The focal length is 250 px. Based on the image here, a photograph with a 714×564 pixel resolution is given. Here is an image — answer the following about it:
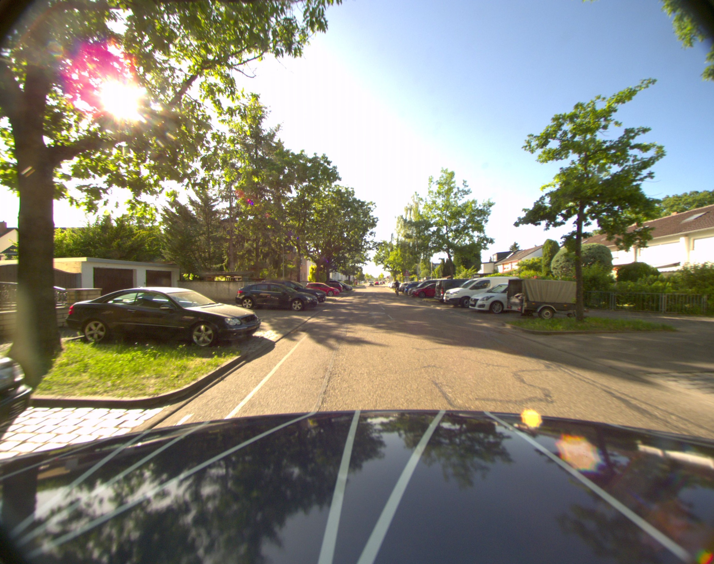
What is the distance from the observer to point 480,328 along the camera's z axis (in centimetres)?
918

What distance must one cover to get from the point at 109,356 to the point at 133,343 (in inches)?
40.8

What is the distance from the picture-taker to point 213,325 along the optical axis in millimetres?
5942

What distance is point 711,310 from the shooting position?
36.5 feet

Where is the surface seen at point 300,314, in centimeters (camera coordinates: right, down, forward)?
(-300, 154, 1305)

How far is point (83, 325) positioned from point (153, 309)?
166cm

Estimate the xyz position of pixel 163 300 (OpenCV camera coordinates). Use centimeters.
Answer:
(-486, 40, 625)

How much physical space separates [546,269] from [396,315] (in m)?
24.0

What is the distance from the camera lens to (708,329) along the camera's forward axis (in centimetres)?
791

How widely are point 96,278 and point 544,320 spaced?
2098 cm

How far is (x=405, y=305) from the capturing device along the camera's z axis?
54.4 feet

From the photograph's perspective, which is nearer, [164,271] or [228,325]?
[228,325]

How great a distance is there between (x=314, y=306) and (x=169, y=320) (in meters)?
8.17

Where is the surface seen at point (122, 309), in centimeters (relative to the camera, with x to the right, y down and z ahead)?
(-583, 61, 620)

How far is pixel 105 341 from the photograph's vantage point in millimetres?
6066

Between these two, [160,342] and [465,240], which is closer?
[160,342]

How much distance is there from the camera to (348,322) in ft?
34.1

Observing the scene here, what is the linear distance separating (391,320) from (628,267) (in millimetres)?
22902

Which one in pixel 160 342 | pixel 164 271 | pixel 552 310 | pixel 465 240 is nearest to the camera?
pixel 160 342

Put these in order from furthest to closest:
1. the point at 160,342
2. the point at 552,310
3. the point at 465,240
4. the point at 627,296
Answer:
the point at 465,240 > the point at 627,296 > the point at 552,310 > the point at 160,342

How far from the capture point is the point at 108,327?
6.06 meters

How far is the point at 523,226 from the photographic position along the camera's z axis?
9769 mm

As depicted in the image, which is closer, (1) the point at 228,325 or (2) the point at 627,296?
(1) the point at 228,325
